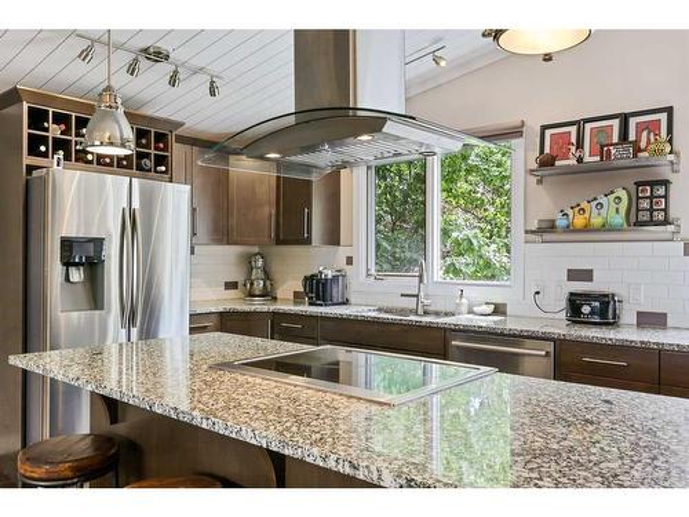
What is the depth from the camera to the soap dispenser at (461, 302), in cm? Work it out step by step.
Edge pixels: (463, 289), (460, 315)
True span across the line of sight ≈ 18.4 cm
Span in the image = √((463 - 460)² + (315 - 289)²) = 26 px
Focal length ≈ 560 px
Distance = focal length · true span / span in the image = 560 · 18.4 / 26 = 396.3 cm
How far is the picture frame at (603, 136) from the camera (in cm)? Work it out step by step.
Edge pixels: (598, 115), (598, 160)
True span across the line of sight ≈ 26.8 cm
Span in the image = 160 - 115 = 45 px
Distance = focal length · true span / span in the image = 560 · 26.8 / 45 = 333.5 cm
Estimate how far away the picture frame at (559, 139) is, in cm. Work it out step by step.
Edge pixels: (559, 122), (559, 163)
True span across the line of sight ≈ 26.0 cm
Span in the image = 163 - 122 = 41 px
Distance = focal length · true span / span in the image = 560 · 26.0 / 41 = 355.1 cm
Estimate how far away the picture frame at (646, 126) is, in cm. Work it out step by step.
Edge pixels: (625, 129), (673, 129)
True span across the line of sight ≈ 27.3 cm
Span in the image = 673 - 625 = 48 px
Distance = focal length · true span / span in the image = 560 · 27.3 / 48 = 318.5 cm
